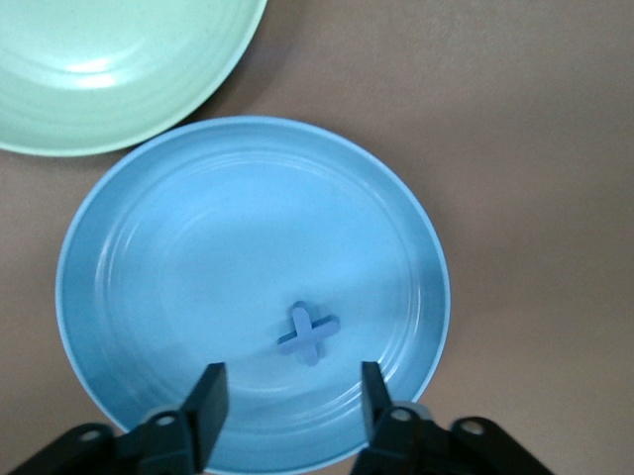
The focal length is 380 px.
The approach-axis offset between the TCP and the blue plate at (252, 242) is 48 millimeters.
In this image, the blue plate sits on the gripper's left.
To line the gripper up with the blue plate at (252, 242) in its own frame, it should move 24 millimeters left and 53 millimeters up.
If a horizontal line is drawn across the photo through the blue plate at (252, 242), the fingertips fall below it.
